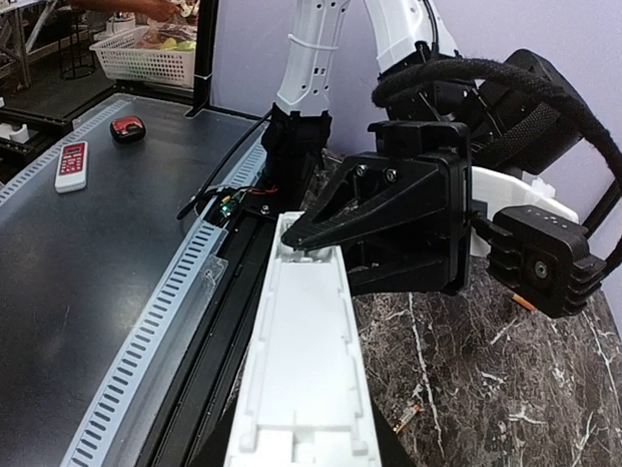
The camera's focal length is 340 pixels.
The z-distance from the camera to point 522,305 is 49 centimetres.
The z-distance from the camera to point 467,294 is 49 centimetres.
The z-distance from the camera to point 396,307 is 44 centimetres.
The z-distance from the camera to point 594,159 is 60 centimetres.
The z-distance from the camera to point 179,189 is 51 centimetres.
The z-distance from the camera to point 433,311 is 45 centimetres.
